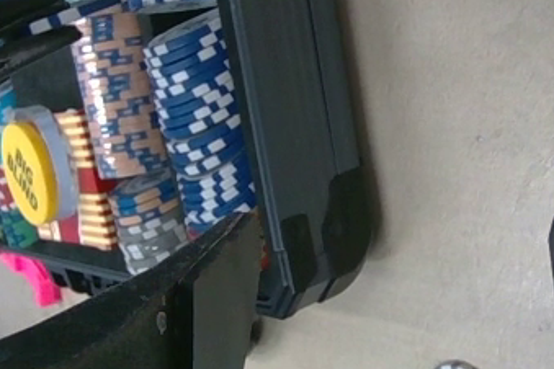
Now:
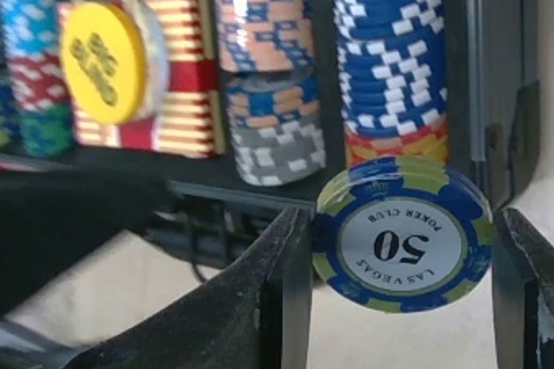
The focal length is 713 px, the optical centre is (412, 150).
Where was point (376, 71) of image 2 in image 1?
[188, 169]
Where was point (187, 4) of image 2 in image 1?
[79, 119]
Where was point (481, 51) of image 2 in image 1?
[266, 152]
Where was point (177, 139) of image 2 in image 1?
[92, 234]
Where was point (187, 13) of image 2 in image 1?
[80, 127]
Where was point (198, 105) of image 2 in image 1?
[99, 205]
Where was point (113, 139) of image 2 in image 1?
[57, 234]
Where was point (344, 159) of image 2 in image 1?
hidden
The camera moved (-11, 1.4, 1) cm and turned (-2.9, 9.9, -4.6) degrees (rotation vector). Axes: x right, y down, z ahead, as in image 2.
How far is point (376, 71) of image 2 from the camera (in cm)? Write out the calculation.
In image 1: (188, 169)
Lens distortion: small
Corrected for the turn = (188, 169) rotated by (2.9, -9.9, 4.6) degrees = (44, 108)
Shift in x = 44 − 376 = -332 px
Pixels from centre = 44 − 412 = -368 px
Depth = (focal length × move right − pixels from centre × move ahead) ÷ shift = (713 × (-11) − (-368) × 1) ÷ (-332) = (-7843 − (-368)) ÷ (-332) = -7475 ÷ (-332) = 22.5 cm
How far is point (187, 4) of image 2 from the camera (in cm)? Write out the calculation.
In image 1: (79, 119)
Lens distortion: small
Corrected for the turn = (79, 119) rotated by (2.9, -9.9, 4.6) degrees = (-82, 43)
Shift in x = -82 − 187 = -269 px
Pixels from centre = -82 − 412 = -494 px
Depth = (focal length × move right − pixels from centre × move ahead) ÷ shift = (713 × (-11) − (-494) × 1) ÷ (-269) = (-7843 − (-494)) ÷ (-269) = -7349 ÷ (-269) = 27.3 cm
